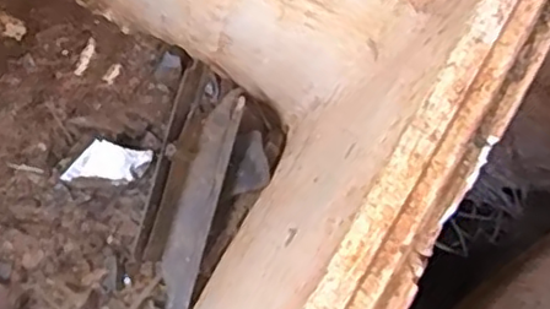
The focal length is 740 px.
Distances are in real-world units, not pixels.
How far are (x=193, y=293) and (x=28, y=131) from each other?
0.609 ft

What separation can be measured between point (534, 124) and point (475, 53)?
305 millimetres

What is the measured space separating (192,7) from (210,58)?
8.8 cm

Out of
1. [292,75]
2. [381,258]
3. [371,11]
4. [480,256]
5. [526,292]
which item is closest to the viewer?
[381,258]

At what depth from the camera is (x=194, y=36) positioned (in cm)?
53.7

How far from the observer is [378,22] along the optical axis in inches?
14.05

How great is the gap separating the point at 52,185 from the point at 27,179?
24mm

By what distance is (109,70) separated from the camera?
1.996ft

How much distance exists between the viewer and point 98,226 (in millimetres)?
564

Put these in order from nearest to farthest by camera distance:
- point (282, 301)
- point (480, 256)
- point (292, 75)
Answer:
point (282, 301) → point (292, 75) → point (480, 256)

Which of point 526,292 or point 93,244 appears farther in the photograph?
point 93,244

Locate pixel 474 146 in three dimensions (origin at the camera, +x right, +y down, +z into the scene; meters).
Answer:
(0.063, -0.003, 0.244)

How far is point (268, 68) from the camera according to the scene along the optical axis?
51.8 cm

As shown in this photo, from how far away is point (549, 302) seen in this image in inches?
12.37

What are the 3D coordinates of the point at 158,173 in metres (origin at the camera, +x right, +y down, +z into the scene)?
(-0.086, 0.014, 0.549)

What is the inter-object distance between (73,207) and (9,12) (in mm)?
176

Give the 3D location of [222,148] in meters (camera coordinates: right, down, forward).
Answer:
(-0.039, -0.004, 0.556)

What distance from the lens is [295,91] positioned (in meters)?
0.536

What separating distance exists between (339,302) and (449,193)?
0.050 meters

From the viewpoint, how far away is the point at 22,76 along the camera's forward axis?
58.4 centimetres

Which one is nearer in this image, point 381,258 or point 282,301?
point 381,258

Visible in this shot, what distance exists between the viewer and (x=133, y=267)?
557 millimetres

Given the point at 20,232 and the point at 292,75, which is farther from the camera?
the point at 20,232
